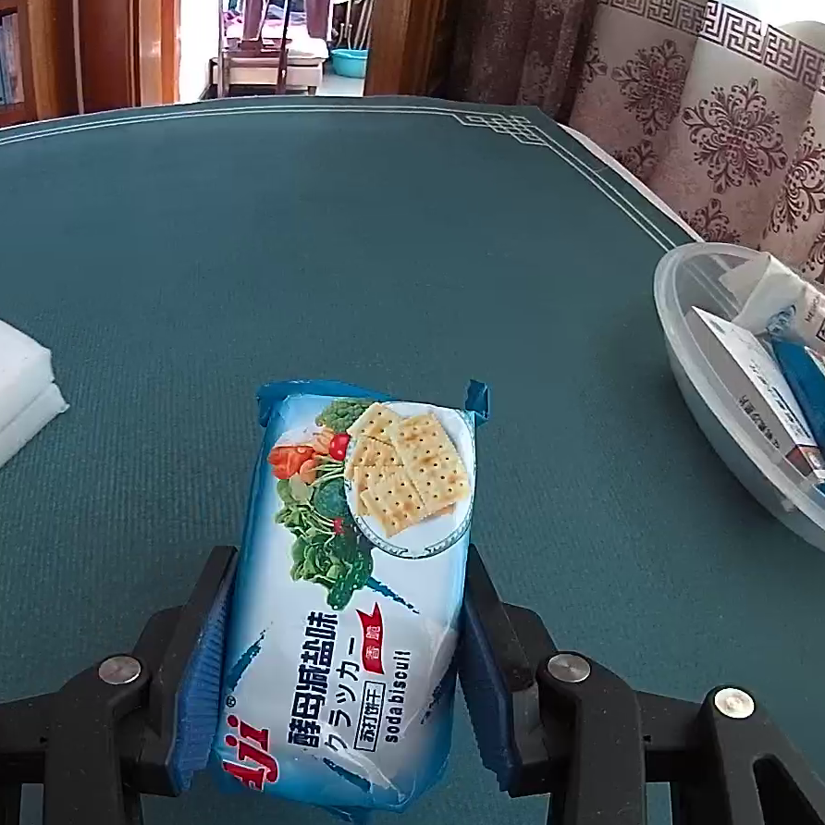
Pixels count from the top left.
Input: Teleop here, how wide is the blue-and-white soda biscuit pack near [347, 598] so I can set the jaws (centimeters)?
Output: 4 centimeters
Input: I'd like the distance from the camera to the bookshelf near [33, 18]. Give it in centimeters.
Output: 80 centimeters
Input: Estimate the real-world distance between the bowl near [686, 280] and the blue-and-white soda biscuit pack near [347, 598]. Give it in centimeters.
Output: 27 centimeters
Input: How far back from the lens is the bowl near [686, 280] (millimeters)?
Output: 263 millimeters
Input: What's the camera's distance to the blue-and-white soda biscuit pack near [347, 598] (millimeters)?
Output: 97 millimeters
